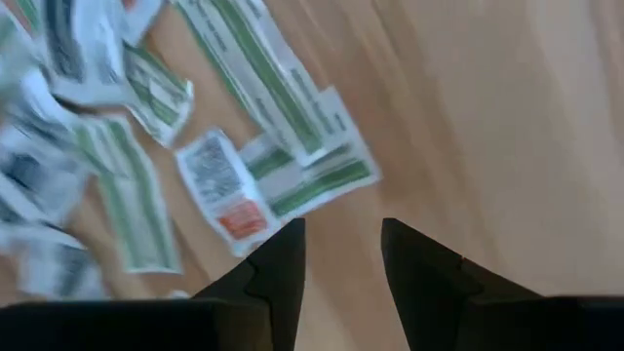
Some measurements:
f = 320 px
Left or right: which direction should I push the green strip at pixel [143, 180] to widen its gap from the photo's centre line?
Left

Suppose I rotate this shot 90° counterclockwise to make it portrait. Will the green-striped strip at pixel [244, 34] sit lower or higher in the frame than the green strip at pixel [143, 180]?
Higher

During a right-to-left gripper sweep in the camera's view, is the green-striped strip at pixel [244, 34] reached after or before the gripper's present spot?
After

Turning the photo 90 degrees so its left edge becomes the bottom, would the white packet at pixel [219, 181] be below or above the gripper?
Below

